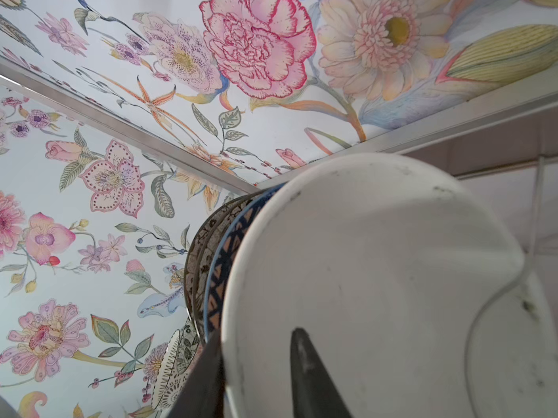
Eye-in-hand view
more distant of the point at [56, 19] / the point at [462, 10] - The point at [56, 19]
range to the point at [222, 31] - 0.272 metres
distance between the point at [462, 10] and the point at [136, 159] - 0.657 metres
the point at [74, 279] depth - 0.568 metres
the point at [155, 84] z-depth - 0.416 metres
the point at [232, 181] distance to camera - 0.702 metres
